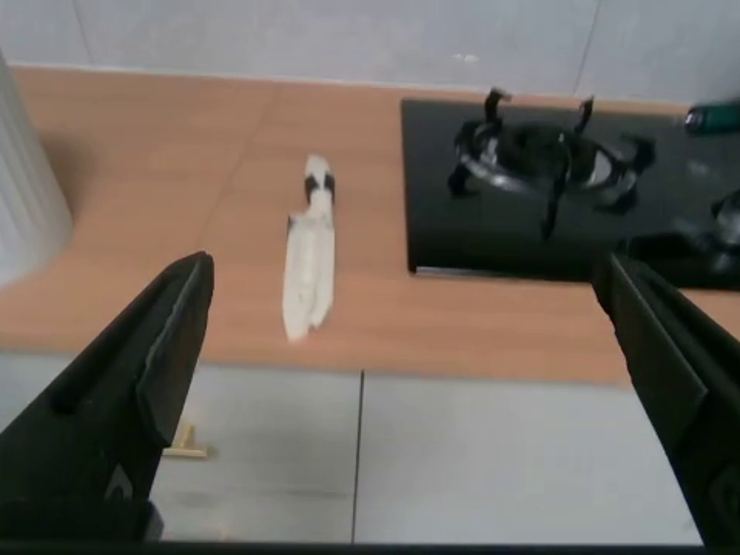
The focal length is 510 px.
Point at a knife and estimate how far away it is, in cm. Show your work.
Position in the image: (307, 278)
Opposite edges: (287, 247), (334, 250)
Size in pixels = sqrt((334 - 287)^2 + (250 - 247)^2) = 47 px
Actual size ≈ 3.9 cm
Depth = focal length * actual size / size in pixels = 510 * 3.9 / 47 = 42.3 cm
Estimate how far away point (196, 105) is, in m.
0.634
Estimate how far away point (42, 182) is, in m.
0.412
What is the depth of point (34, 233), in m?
0.407
